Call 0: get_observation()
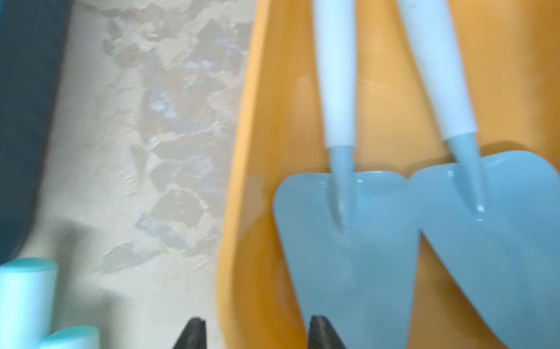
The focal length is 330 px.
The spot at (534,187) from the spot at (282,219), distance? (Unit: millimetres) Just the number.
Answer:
124
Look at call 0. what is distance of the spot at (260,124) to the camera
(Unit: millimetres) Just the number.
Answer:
145
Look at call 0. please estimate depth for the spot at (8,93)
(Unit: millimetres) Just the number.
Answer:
163
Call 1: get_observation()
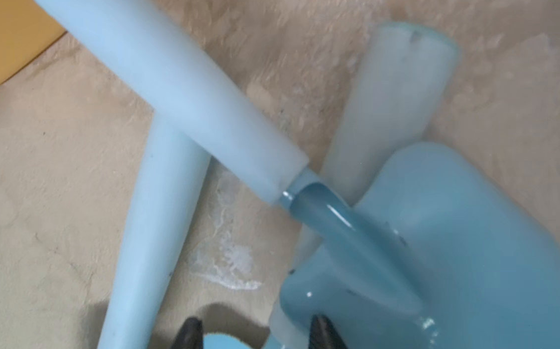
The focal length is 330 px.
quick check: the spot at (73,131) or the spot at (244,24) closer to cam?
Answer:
spot at (244,24)
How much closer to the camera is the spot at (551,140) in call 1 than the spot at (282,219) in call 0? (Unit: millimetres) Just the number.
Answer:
69
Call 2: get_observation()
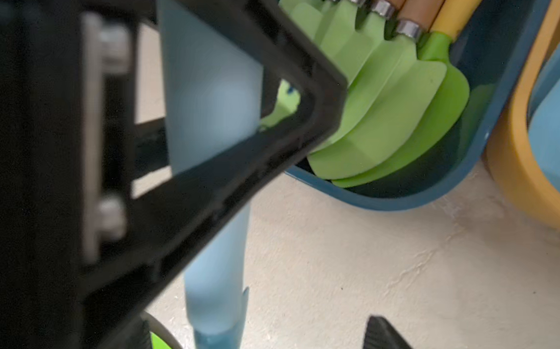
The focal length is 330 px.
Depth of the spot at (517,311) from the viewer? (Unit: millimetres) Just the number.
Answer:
216
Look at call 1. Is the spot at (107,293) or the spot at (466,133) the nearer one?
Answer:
spot at (466,133)
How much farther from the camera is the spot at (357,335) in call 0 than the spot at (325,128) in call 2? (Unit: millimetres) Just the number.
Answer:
61
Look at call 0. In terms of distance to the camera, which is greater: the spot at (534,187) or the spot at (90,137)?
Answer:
spot at (90,137)
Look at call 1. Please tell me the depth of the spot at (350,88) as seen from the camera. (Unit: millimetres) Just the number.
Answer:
123
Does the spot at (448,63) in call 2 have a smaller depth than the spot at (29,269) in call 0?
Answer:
No.
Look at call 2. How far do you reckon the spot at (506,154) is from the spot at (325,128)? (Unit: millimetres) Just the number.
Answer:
128
